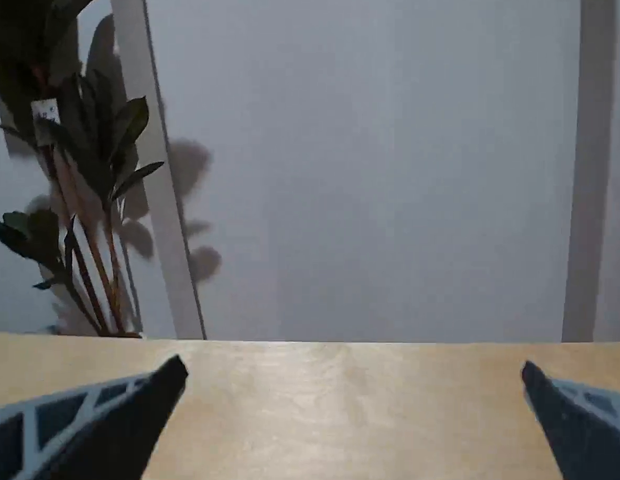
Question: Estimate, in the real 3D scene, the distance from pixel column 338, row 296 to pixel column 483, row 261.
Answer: They're about 584 mm apart.

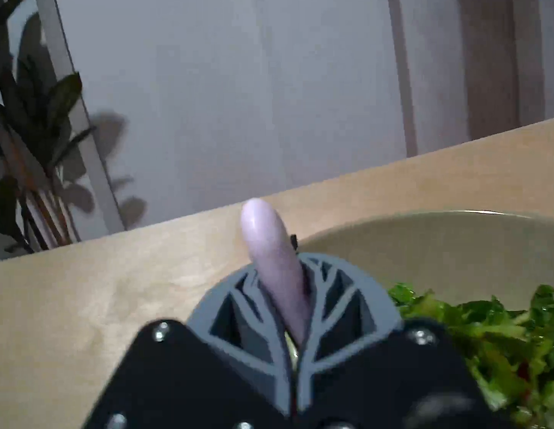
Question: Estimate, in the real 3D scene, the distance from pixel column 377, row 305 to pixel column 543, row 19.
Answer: They're about 2313 mm apart.

